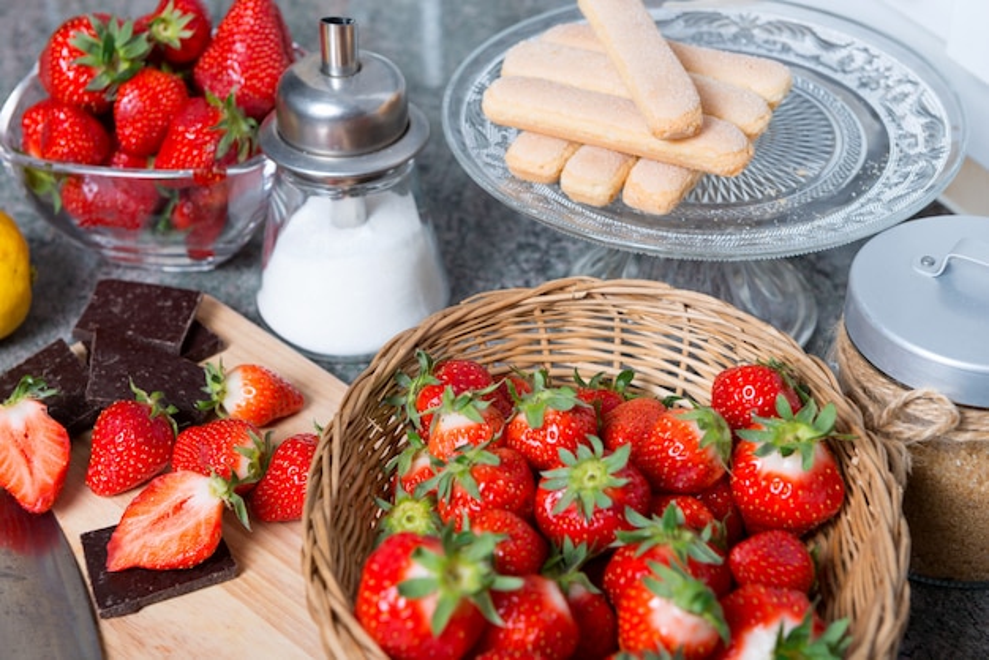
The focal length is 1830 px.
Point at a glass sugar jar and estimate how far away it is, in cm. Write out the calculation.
Location: (346, 204)
Endpoints: (340, 18), (349, 359)
Apparent span = √((349 − 340)² + (359 − 18)²) = 341 px
Actual span ≈ 13.6 cm
Depth = focal length × actual span / apparent span = 1830 × 13.6 / 341 = 73.0 cm
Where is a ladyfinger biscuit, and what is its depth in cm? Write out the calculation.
Location: (612, 84)
Endpoints: (507, 52), (770, 112)
Apparent span = √((770 − 507)² + (112 − 52)²) = 270 px
Actual span ≈ 10.6 cm
Depth = focal length × actual span / apparent span = 1830 × 10.6 / 270 = 71.8 cm
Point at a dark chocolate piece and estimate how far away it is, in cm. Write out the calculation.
Location: (147, 580)
Endpoints: (90, 578), (236, 575)
Apparent span = √((236 − 90)² + (578 − 575)²) = 146 px
Actual span ≈ 5.1 cm
Depth = focal length × actual span / apparent span = 1830 × 5.1 / 146 = 63.9 cm
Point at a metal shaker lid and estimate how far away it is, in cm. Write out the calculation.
Location: (342, 111)
Endpoints: (277, 103), (427, 122)
Apparent span = √((427 − 277)² + (122 − 103)²) = 151 px
Actual span ≈ 5.8 cm
Depth = focal length × actual span / apparent span = 1830 × 5.8 / 151 = 70.3 cm
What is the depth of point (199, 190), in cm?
74.9
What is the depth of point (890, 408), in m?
0.597
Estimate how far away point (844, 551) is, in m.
0.583
